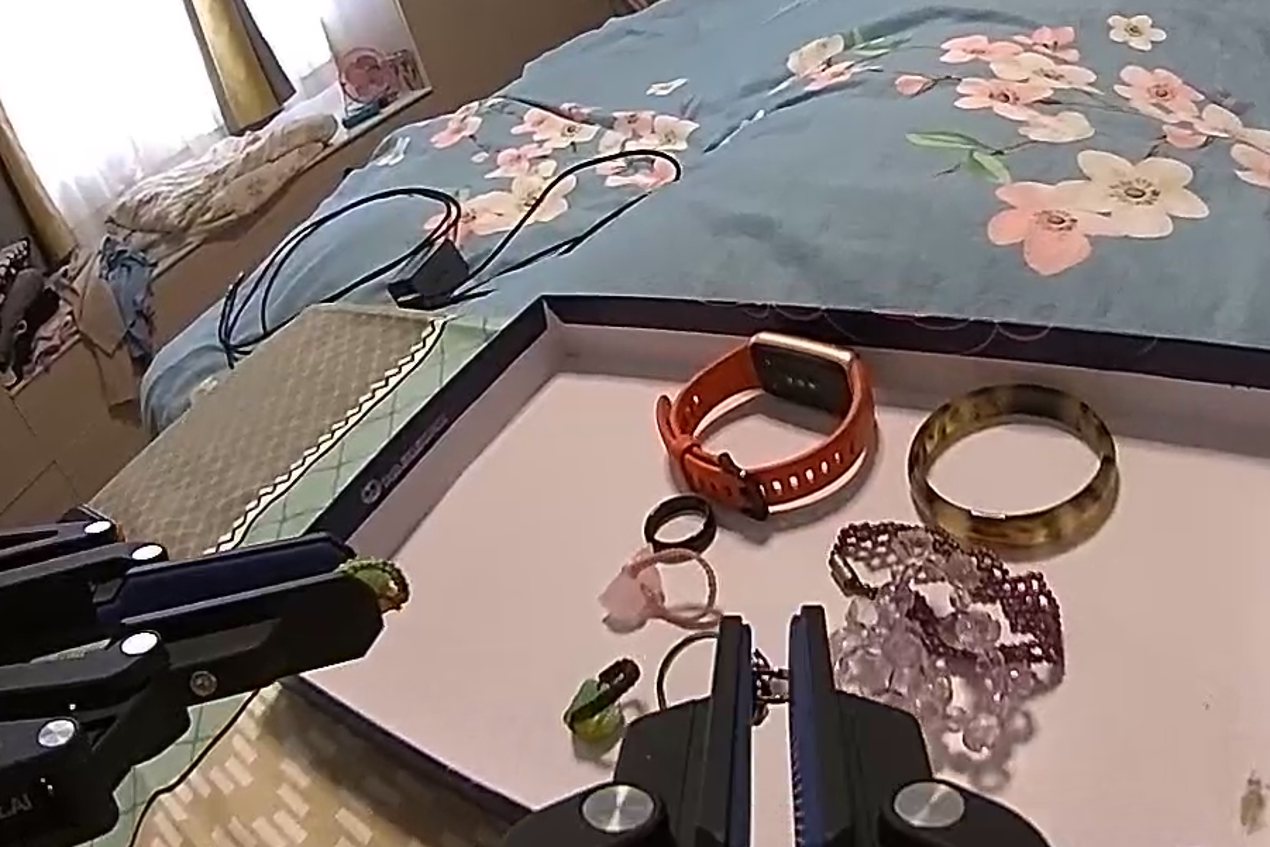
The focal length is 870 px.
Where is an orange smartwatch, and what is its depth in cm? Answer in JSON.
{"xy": [799, 372], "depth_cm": 28.6}
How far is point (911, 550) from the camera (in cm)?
23.3
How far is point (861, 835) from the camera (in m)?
0.08
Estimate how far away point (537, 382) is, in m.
0.35
